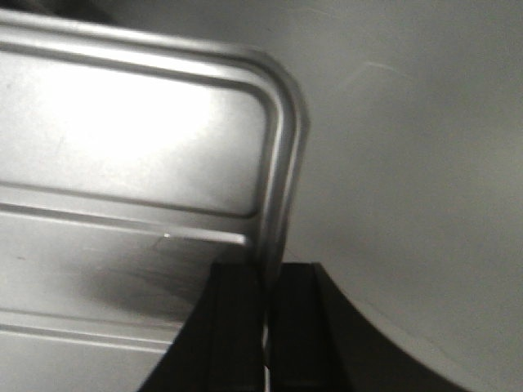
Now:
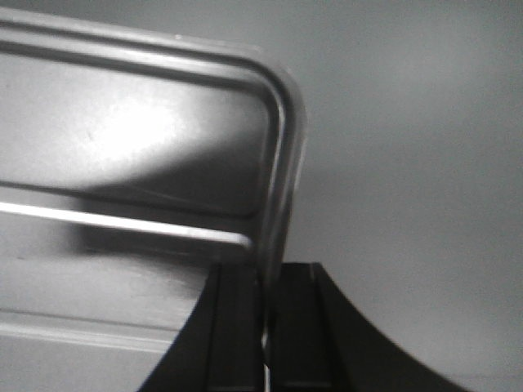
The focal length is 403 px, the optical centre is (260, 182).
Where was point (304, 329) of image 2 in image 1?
[303, 327]
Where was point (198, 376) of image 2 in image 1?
on the gripper
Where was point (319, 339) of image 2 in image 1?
[319, 337]
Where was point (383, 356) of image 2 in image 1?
on the gripper
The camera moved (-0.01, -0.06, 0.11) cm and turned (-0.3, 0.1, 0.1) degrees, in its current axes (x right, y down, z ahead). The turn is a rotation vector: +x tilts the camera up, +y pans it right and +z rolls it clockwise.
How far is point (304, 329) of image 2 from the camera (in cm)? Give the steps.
Match in image 1: (303, 327)
Lens distortion: small
Corrected for the turn = (303, 327) rotated by (0.3, -0.1, -0.1) degrees = (302, 325)
Shift in y = 325 - 329 = -4 px, too small to triangulate
Estimated depth ≈ 8.8 cm
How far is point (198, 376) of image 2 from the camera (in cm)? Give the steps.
Match in image 1: it moves with the camera, so can't triangulate
Estimated depth ≈ 7.0 cm
